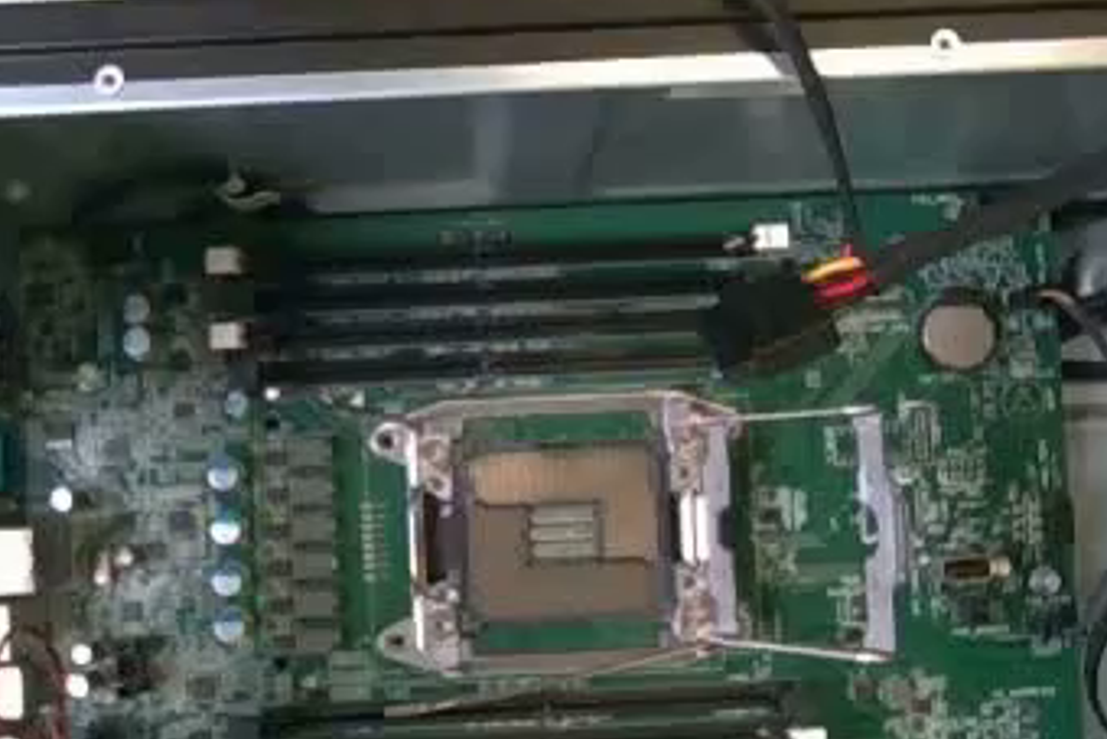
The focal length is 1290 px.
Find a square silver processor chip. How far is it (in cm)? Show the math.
Location: (571, 509)
Endpoints: (411, 539), (720, 528)
Size in pixels = sqrt((720 - 411)^2 + (539 - 528)^2) = 309 px
True size: about 8.6 cm
Distance = focal length * true size / size in pixels = 1290 * 8.6 / 309 = 35.9 cm
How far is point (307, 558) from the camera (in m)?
0.355
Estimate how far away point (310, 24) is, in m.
0.210
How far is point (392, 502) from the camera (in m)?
0.361
